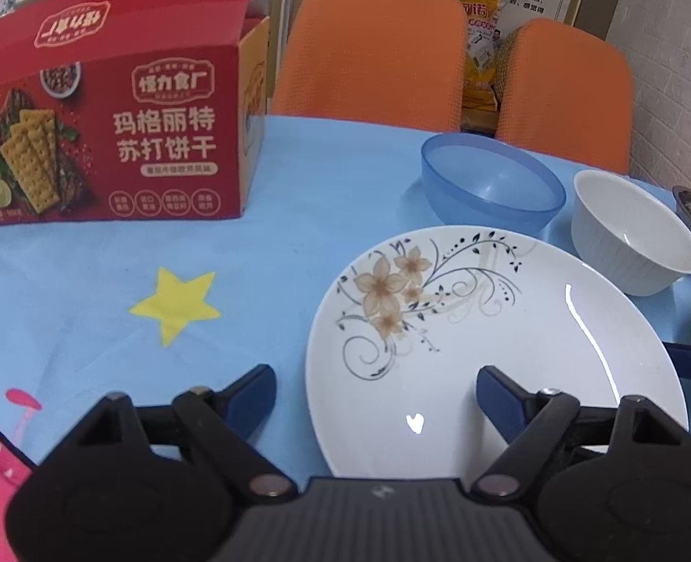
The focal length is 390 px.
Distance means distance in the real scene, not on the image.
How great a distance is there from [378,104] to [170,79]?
60.9 centimetres

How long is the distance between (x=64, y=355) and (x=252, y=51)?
197mm

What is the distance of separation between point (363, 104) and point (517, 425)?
0.720 m

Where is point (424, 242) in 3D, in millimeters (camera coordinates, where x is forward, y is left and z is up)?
(179, -37, 18)

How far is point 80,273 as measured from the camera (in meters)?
0.190

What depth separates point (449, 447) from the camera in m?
0.137

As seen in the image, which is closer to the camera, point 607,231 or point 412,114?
point 607,231

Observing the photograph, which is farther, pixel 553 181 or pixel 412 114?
pixel 412 114

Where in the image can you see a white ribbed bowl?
(635, 238)

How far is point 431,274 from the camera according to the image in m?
0.178

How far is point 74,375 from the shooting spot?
147 millimetres

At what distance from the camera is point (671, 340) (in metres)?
0.194

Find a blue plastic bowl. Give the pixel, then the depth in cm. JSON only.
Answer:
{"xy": [494, 186], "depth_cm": 28.0}

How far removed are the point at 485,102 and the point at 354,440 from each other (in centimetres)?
114.9

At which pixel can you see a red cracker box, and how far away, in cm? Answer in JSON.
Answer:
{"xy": [113, 123], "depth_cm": 17.7}

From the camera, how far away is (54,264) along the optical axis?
192 millimetres

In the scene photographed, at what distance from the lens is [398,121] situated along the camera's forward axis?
28.07 inches

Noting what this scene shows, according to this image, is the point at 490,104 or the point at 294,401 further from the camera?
the point at 490,104

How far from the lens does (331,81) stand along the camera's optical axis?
690mm

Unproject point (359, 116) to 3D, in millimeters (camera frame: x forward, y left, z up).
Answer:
(722, -22, 324)
